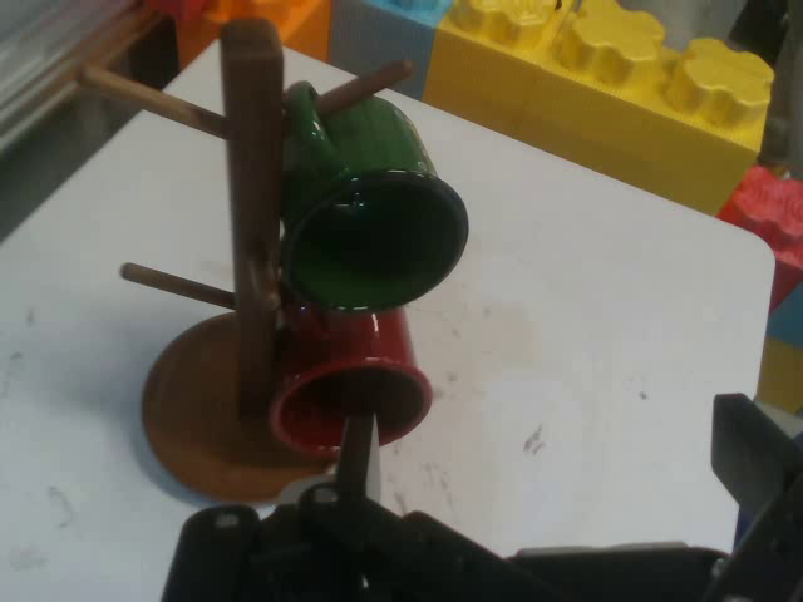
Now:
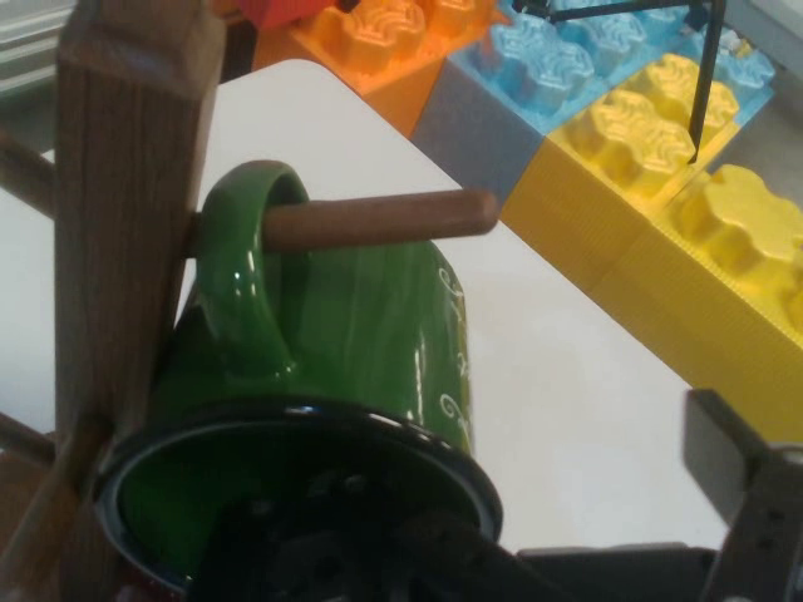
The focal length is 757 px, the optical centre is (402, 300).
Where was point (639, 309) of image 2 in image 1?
[556, 140]
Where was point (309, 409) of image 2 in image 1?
[365, 178]
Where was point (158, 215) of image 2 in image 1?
[272, 116]
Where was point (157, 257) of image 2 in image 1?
[274, 138]
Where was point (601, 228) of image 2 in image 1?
[505, 86]
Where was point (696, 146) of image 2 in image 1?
out of view
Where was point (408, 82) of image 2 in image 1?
[310, 21]
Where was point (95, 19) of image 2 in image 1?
[227, 38]
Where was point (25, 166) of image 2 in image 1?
[206, 115]
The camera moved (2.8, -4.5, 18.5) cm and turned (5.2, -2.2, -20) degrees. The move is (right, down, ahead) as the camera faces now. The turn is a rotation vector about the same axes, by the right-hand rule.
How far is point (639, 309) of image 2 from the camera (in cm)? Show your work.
Match in image 1: (556, 140)
Lens distortion: small
Without the rotation = (556, 140) rotated by (-5.2, 2.2, 20) degrees = (618, 275)
Parallax in y = 275 − 309 = -34 px
Pixels from centre = 275 − 300 = -25 px
Depth = (focal length × move down − pixels from centre × move ahead) / parallax = (757 × (-4.5) − (-25) × 18.5) / (-34) = (-3406.5 − (-462.5)) / (-34) = -2944 / (-34) = 86.6 cm
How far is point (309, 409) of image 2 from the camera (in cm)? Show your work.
Match in image 1: (365, 178)
Lens distortion: small
Without the rotation = (365, 178) rotated by (-5.2, 2.2, 20) degrees = (425, 246)
Parallax in y = 246 − 409 = -163 px
Pixels from centre = 246 − 300 = -54 px
Depth = (focal length × move down − pixels from centre × move ahead) / parallax = (757 × (-4.5) − (-54) × 18.5) / (-163) = (-3406.5 − (-999)) / (-163) = -2407.5 / (-163) = 14.8 cm
